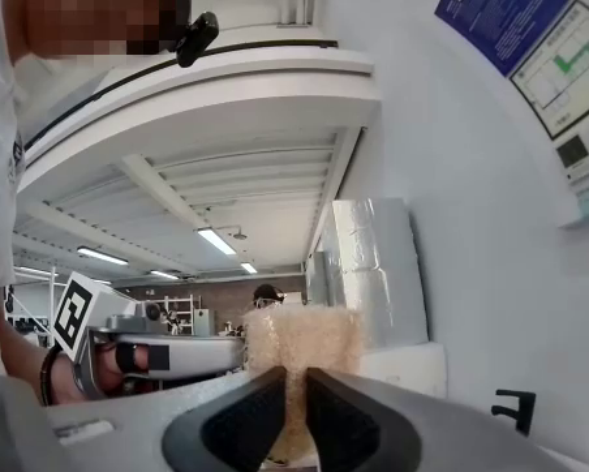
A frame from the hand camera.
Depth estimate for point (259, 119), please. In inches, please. 48.3 inches
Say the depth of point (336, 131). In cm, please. 171.0 centimetres
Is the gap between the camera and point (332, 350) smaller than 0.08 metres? No
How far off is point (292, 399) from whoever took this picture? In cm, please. 9.3 centimetres
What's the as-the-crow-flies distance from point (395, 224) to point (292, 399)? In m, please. 0.924 metres
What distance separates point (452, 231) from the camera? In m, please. 0.636 metres
